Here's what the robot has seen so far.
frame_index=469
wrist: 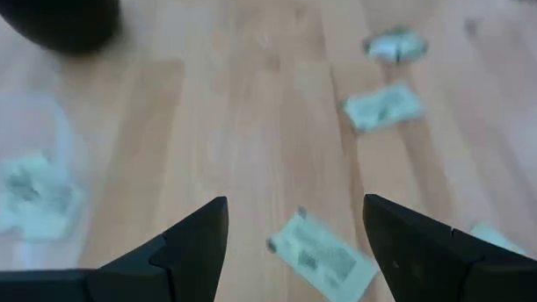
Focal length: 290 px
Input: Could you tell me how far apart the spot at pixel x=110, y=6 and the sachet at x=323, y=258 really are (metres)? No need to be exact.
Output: 0.30 meters
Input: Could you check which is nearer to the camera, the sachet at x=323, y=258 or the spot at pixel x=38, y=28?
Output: the sachet at x=323, y=258
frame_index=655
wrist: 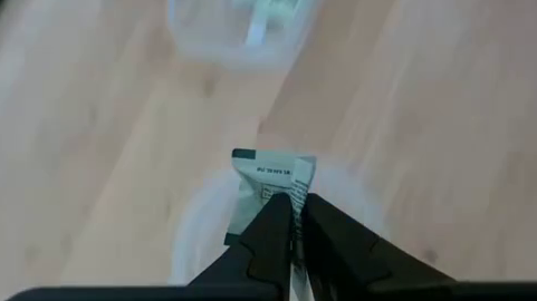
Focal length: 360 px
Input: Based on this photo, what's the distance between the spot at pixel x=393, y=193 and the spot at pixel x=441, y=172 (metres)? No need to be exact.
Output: 0.03 meters
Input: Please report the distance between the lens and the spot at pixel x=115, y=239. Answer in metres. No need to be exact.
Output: 0.26 meters
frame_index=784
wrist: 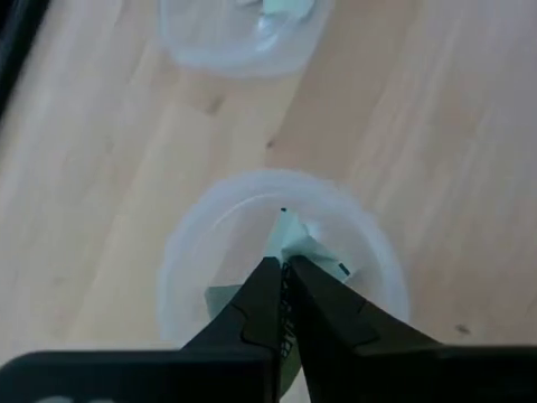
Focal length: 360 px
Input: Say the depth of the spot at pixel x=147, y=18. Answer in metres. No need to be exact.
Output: 0.29 meters
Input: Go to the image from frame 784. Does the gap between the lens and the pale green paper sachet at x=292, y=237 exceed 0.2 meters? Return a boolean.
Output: false
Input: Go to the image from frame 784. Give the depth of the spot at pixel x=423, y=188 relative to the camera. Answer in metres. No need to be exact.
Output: 0.18 meters
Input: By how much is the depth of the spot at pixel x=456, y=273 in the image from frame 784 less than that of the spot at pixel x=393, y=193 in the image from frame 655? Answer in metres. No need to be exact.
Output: 0.05 meters
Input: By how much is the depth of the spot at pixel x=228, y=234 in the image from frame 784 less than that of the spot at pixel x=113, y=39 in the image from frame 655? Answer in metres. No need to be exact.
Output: 0.08 meters
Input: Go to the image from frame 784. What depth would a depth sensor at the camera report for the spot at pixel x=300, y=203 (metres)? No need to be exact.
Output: 0.20 meters
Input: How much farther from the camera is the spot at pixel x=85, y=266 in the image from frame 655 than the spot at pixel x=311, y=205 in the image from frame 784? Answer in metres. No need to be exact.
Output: 0.06 meters
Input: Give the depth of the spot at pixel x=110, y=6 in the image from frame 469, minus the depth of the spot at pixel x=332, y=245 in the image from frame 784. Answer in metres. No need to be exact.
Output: 0.09 meters
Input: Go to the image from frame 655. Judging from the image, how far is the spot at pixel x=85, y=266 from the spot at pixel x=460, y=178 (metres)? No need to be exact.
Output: 0.26 meters
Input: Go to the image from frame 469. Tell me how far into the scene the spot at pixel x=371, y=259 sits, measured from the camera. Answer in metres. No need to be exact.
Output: 0.18 meters
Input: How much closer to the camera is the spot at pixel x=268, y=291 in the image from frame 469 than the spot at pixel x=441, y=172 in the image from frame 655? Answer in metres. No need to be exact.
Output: 0.04 meters
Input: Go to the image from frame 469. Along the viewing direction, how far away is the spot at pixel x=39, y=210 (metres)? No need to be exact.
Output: 0.21 meters
